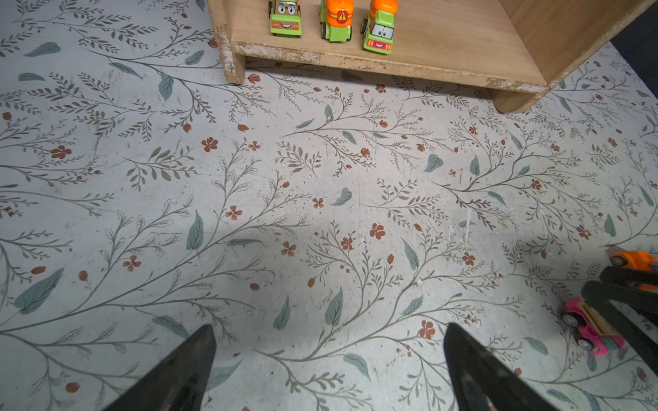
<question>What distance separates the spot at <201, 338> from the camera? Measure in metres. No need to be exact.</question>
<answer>Somewhere near 0.08 metres.</answer>
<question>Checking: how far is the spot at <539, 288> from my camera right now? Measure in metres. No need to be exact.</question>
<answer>It's 0.25 metres away.</answer>
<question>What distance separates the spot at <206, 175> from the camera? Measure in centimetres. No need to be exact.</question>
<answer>That's 23 centimetres.</answer>
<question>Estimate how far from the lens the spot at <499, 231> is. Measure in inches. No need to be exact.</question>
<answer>Close to 11 inches.</answer>
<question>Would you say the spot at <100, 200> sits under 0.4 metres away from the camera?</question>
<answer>Yes.</answer>
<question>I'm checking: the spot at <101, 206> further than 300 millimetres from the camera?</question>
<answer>No.</answer>
